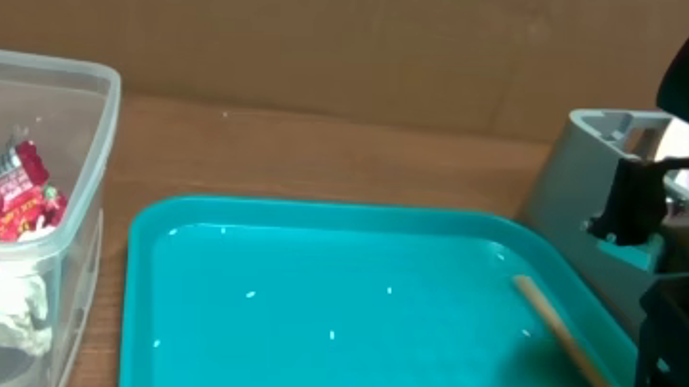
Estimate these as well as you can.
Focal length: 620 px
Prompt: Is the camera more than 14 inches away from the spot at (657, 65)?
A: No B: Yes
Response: B: Yes

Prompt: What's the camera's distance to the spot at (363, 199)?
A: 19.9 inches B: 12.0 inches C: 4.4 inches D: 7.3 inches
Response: A: 19.9 inches

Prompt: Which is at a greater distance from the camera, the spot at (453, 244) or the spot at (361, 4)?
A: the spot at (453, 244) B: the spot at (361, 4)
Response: B: the spot at (361, 4)

